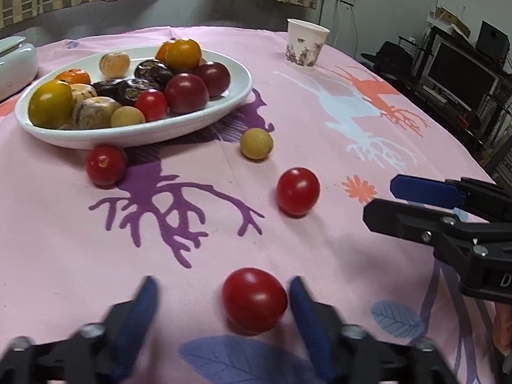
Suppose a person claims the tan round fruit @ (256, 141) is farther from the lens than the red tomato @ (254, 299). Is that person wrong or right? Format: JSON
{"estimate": "right"}
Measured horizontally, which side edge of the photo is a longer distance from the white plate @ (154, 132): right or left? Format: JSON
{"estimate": "right"}
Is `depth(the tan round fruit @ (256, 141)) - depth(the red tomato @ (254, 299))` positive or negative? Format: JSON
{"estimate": "positive"}
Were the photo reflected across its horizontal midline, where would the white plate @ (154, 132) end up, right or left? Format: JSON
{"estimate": "left"}
